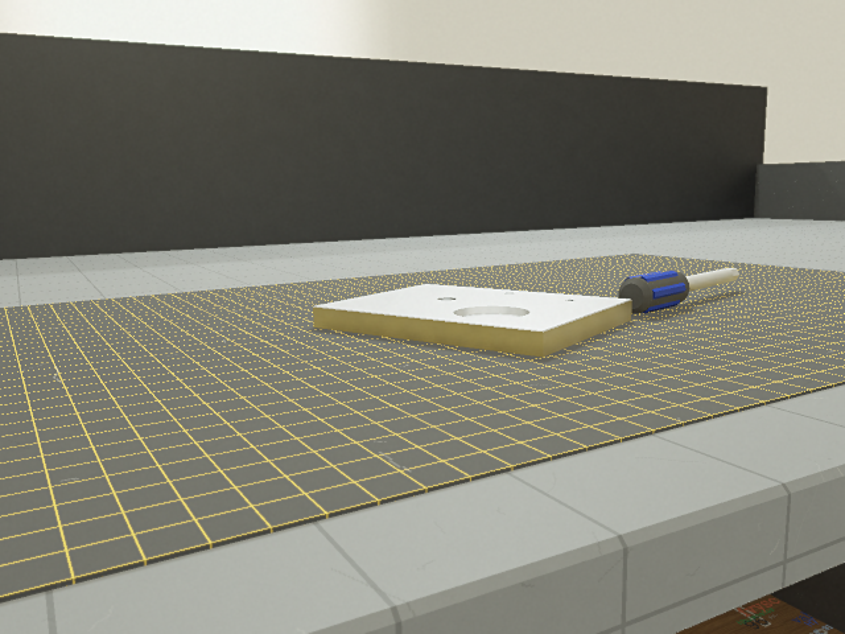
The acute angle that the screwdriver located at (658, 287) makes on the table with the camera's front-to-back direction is 46 degrees.
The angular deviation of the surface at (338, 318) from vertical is 0 degrees.
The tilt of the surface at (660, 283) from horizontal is 52 degrees.
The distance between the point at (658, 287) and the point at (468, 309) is 4 in.
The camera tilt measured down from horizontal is 10 degrees.
